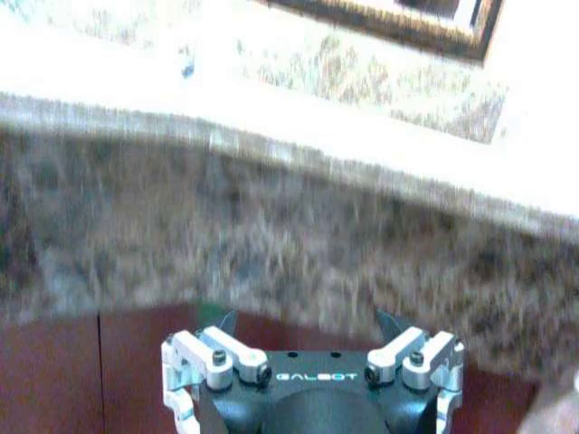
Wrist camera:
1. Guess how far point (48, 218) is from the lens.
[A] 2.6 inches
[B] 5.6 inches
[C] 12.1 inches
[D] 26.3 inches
[C] 12.1 inches
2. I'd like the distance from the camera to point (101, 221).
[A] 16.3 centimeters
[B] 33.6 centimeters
[B] 33.6 centimeters
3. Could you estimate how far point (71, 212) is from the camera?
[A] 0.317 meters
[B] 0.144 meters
[A] 0.317 meters
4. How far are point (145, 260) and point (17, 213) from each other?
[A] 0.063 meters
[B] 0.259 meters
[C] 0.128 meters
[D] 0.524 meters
[C] 0.128 meters
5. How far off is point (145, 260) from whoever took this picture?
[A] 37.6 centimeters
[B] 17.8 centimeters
[A] 37.6 centimeters
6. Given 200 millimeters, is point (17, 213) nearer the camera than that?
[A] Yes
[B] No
[B] No
